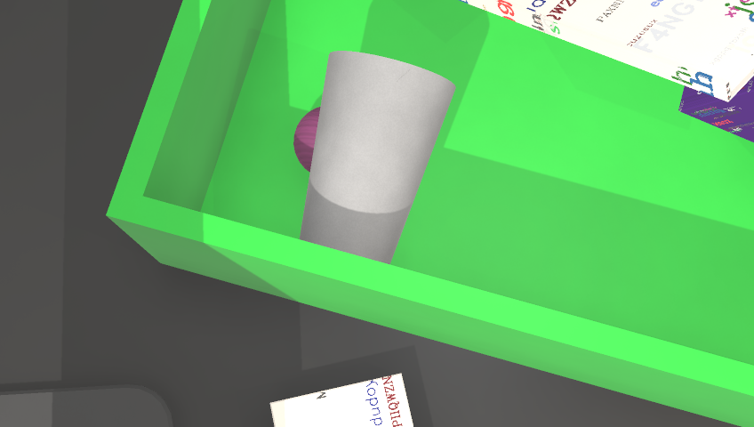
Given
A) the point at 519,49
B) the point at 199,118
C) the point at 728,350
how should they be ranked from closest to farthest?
the point at 199,118
the point at 728,350
the point at 519,49

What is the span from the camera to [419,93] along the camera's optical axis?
488 mm

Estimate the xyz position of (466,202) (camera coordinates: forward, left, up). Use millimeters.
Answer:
(576, -54, 7)

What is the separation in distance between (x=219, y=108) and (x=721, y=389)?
12.07 inches

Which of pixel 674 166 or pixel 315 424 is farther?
pixel 674 166

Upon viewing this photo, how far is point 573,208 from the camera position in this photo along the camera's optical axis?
576 millimetres

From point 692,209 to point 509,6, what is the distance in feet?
0.58

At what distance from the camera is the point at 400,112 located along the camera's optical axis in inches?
19.14

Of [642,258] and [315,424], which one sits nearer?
[315,424]

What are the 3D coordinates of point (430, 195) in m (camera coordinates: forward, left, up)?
(0.577, -0.032, 0.011)

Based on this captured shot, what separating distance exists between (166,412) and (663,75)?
1.051 feet

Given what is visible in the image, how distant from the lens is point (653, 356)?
0.44 metres

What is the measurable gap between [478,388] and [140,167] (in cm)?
23.1

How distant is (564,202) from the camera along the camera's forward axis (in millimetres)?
577

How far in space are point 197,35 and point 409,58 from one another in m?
0.16

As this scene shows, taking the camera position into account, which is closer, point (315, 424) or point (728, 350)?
point (315, 424)

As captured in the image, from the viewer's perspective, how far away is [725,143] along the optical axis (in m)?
0.59

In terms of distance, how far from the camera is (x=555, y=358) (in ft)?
1.63

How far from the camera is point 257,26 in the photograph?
1.936 feet

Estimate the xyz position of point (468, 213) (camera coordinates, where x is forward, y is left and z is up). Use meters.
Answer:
(0.575, -0.054, 0.000)

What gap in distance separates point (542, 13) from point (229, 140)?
208mm

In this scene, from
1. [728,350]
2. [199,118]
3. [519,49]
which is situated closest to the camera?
[199,118]

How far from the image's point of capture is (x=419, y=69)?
0.49m
